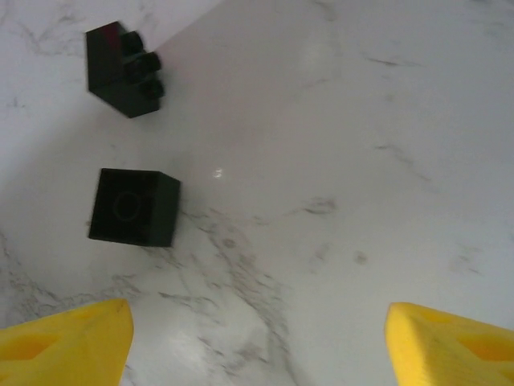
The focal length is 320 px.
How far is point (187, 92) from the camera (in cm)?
16.5
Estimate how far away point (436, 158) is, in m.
0.13
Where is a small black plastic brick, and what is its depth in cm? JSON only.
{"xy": [136, 203], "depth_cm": 13.5}
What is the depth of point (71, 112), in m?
0.18
